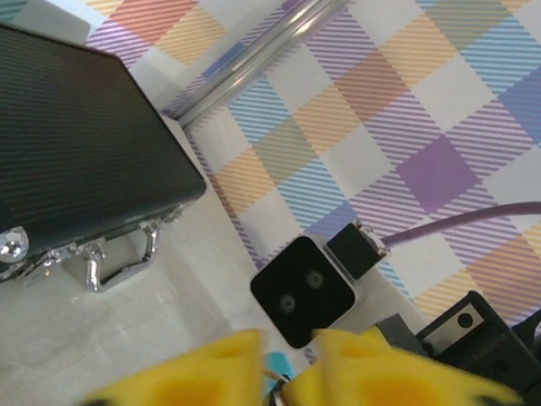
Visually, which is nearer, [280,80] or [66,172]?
[66,172]

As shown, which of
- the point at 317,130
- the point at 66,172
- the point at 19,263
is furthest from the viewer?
the point at 317,130

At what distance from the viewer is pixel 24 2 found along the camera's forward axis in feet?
1.548

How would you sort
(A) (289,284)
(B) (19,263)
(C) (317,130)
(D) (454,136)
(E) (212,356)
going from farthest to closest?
(C) (317,130), (D) (454,136), (B) (19,263), (A) (289,284), (E) (212,356)

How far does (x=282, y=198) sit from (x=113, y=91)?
1.129 feet

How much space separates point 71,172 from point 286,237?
0.437 m

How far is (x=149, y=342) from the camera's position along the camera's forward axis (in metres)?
0.391

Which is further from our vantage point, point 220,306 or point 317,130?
point 317,130

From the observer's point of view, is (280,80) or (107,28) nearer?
(107,28)

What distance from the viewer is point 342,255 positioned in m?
0.207

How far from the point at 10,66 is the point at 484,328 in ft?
1.214

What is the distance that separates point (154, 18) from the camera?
1.918 feet

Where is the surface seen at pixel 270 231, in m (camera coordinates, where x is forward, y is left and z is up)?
(0.734, -0.001, -0.048)

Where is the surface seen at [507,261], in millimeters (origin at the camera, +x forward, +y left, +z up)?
(592, -328, -82)

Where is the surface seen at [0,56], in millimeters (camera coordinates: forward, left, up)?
(339, 209, 114)

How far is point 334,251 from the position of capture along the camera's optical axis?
0.208m

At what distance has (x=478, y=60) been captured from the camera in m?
0.625

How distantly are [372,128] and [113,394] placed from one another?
0.658 meters

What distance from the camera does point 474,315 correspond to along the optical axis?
17.1 centimetres

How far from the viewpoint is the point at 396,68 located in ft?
2.207

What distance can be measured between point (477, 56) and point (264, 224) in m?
0.420

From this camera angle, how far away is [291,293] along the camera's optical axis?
20.4cm

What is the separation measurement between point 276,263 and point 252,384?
0.457 feet
